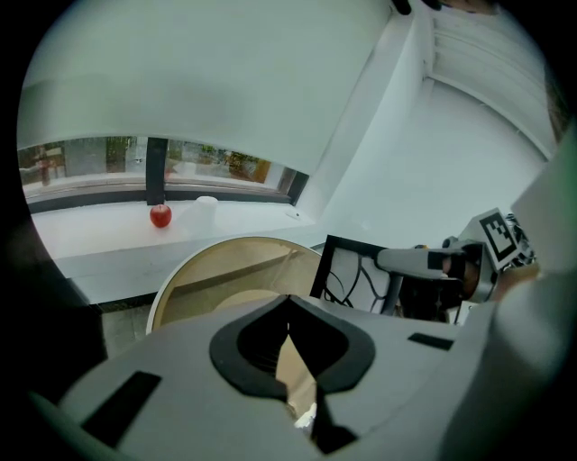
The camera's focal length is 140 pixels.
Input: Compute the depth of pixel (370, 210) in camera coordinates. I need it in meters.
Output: Roughly 1.60 meters
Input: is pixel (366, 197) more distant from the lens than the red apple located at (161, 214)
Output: Yes
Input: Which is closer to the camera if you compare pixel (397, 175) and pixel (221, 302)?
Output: Pixel (221, 302)
